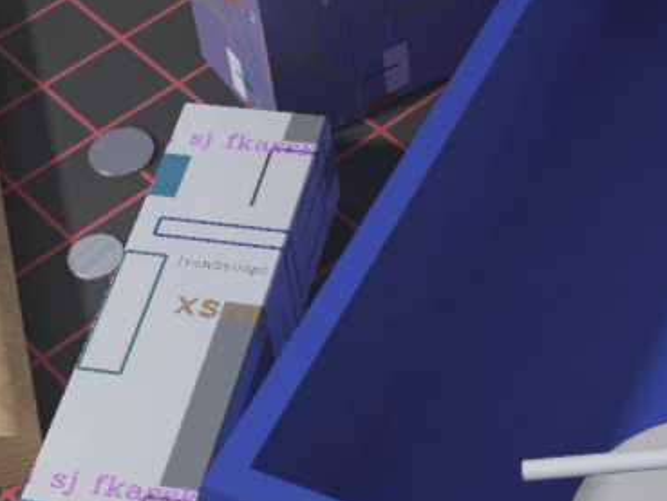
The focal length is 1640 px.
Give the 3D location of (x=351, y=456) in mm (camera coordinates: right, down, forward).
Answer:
(5, 58, 461)

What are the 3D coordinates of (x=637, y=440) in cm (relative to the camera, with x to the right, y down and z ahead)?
(8.7, 5.5, 46.8)

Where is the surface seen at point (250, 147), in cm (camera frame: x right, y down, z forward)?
(-2.6, -3.3, 51.9)

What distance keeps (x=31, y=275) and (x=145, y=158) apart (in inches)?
2.39

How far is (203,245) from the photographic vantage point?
494mm

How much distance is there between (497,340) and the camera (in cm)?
50.2

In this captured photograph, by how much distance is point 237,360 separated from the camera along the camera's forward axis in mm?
463

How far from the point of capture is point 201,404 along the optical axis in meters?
0.45

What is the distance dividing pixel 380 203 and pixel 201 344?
68 millimetres

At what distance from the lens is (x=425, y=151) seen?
0.46 metres

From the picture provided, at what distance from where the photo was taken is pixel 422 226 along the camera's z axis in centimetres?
46.2

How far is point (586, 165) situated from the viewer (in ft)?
1.80

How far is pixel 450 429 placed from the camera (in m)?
0.48

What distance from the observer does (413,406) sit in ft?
1.60
